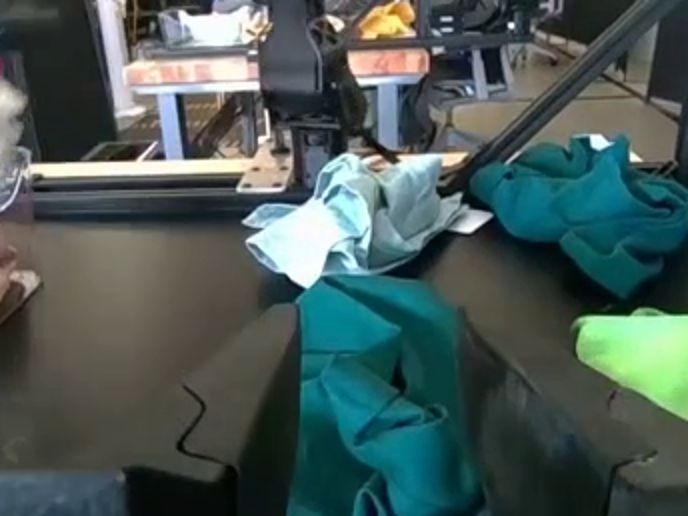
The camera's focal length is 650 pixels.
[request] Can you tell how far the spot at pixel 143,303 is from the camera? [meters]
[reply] 0.487 m
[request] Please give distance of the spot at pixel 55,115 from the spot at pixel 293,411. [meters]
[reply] 3.653 m
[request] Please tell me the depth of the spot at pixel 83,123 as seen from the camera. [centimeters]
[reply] 345.5 cm
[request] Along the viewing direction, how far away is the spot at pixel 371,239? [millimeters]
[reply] 487 mm
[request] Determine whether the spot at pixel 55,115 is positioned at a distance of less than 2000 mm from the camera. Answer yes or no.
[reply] no
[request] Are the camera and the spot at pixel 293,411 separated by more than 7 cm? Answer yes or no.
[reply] yes
